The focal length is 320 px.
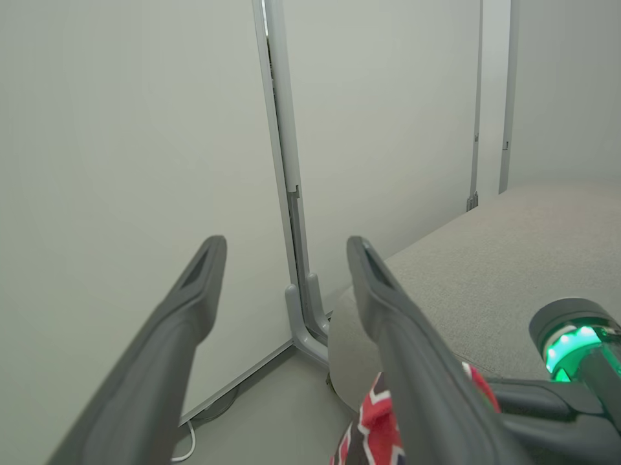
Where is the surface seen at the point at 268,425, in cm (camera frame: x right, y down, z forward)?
(-9.7, 45.6, 75.2)

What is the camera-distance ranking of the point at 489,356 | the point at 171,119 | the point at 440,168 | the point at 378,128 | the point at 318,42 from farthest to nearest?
the point at 440,168 > the point at 378,128 > the point at 318,42 > the point at 171,119 > the point at 489,356

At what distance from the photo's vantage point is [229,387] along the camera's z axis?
788 millimetres

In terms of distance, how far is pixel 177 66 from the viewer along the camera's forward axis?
1.814ft

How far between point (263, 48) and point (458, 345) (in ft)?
2.192

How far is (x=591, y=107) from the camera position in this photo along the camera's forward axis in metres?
1.098

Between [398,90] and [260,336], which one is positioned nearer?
[260,336]

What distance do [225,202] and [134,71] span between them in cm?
29.1

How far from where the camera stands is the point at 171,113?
0.564 metres

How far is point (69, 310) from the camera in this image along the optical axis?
512mm

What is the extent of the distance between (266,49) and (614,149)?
1233 millimetres

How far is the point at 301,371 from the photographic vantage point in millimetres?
903

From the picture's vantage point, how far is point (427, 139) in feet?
3.889

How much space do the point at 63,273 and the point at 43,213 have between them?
0.338ft

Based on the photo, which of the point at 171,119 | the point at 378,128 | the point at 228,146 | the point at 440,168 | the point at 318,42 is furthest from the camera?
the point at 440,168

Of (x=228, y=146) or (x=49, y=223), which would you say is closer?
(x=49, y=223)

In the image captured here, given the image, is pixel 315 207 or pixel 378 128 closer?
pixel 315 207

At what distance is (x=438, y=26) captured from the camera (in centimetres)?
107.4

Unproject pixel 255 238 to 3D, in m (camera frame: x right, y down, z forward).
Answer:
(-0.130, 0.014, 0.751)

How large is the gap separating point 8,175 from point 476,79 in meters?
1.594

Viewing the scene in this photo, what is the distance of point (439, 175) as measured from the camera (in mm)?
1311

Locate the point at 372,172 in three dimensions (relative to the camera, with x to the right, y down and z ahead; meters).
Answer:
(0.198, -0.190, 1.004)

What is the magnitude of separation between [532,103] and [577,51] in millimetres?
207
